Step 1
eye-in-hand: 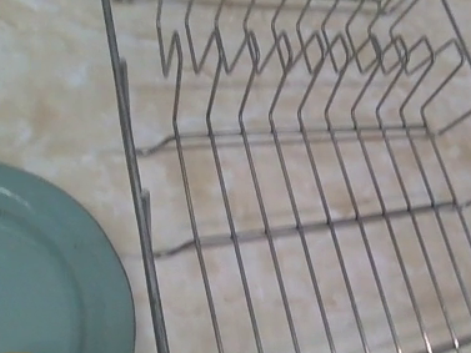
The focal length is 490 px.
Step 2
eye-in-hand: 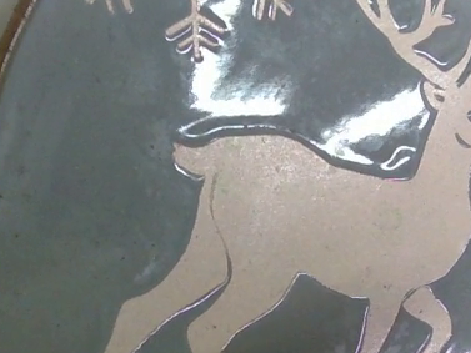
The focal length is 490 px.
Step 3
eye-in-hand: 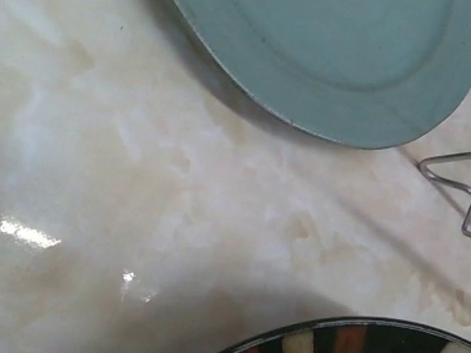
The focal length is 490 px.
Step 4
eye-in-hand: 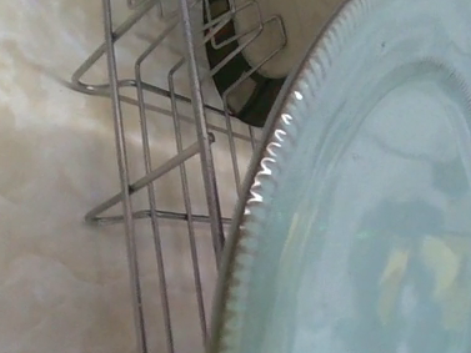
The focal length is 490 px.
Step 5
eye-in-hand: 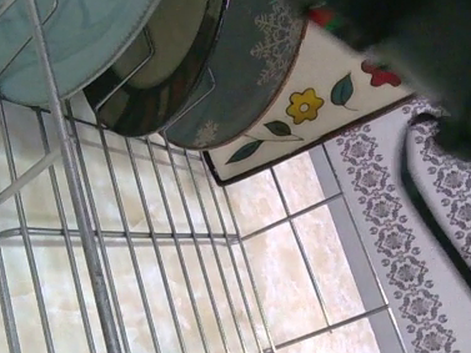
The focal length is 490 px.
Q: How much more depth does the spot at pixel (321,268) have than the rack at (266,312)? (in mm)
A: 183
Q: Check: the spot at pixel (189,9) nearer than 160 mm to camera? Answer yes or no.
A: No.
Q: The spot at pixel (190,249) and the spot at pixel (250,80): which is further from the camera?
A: spot at pixel (190,249)
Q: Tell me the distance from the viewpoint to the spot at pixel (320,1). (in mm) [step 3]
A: 238
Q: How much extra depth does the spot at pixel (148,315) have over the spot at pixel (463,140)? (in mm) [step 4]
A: 96
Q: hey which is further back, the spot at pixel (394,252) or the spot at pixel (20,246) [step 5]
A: spot at pixel (394,252)
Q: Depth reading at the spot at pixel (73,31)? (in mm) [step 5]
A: 262
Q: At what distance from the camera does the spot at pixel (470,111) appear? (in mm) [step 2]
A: 121
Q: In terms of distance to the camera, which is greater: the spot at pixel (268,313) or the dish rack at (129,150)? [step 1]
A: spot at pixel (268,313)
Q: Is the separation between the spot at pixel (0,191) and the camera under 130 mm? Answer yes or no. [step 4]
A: No.
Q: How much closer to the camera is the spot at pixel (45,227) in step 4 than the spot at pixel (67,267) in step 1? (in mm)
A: 64
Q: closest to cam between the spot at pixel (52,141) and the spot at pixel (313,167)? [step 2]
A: spot at pixel (52,141)
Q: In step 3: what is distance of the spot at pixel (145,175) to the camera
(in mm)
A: 202
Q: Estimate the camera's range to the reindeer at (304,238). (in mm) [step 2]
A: 105
